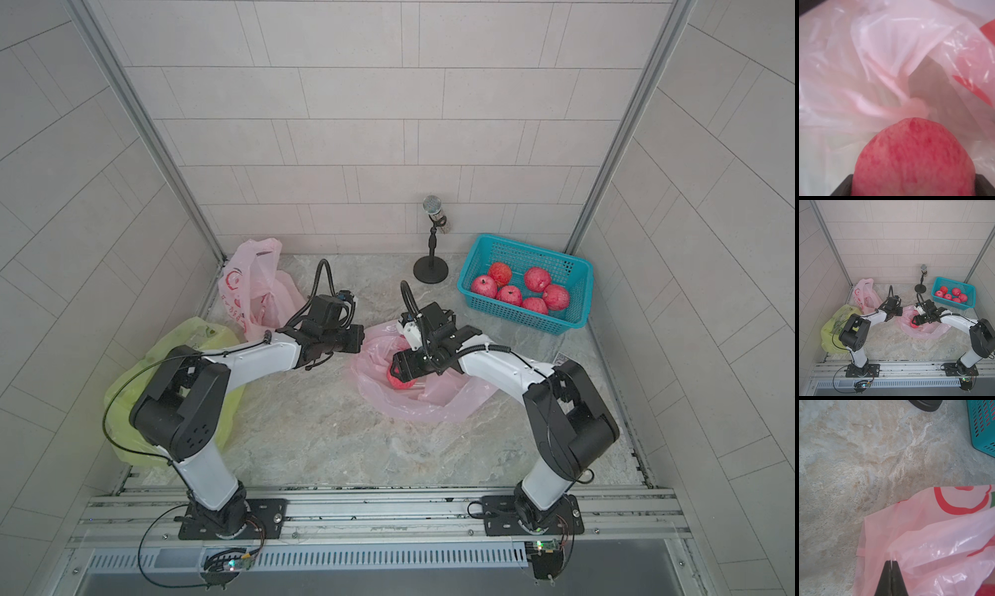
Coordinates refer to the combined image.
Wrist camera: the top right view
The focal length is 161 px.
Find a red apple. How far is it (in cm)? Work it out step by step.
Position in the image: (912, 160)
Opposite edges: (854, 171), (975, 171)
Size in pixels = 975 - 854 = 121 px
Actual size ≈ 6.4 cm
Distance from the camera = focal length · actual size / size in pixels = 161 · 6.4 / 121 = 8.5 cm
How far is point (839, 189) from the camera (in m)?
0.079
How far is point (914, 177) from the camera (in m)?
0.076
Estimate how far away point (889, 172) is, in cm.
7.6
